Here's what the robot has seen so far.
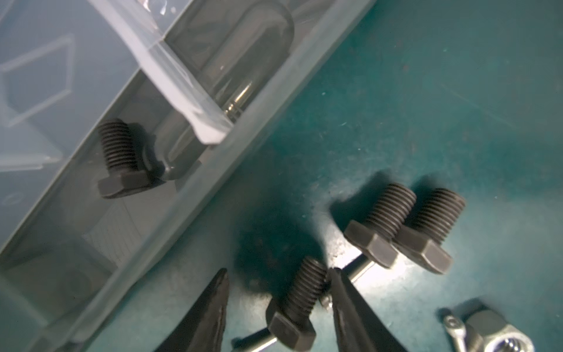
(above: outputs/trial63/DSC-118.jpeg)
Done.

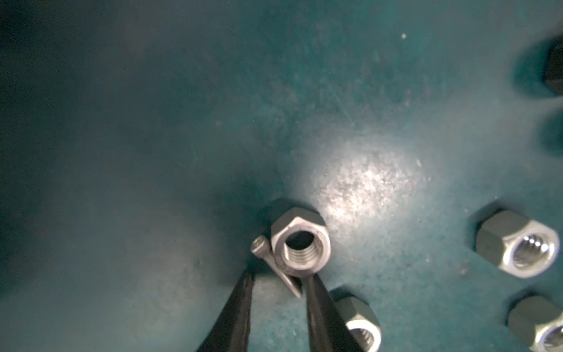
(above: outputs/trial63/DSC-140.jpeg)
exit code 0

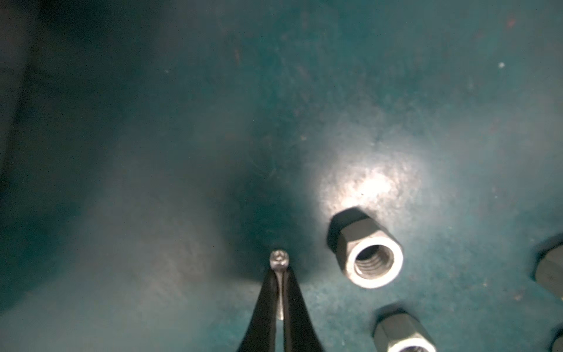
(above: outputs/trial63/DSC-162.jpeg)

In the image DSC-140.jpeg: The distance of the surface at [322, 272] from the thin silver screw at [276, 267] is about 0.023 meters.
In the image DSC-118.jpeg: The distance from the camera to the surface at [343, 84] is 0.094 meters.
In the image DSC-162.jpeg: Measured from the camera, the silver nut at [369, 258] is 0.090 meters away.
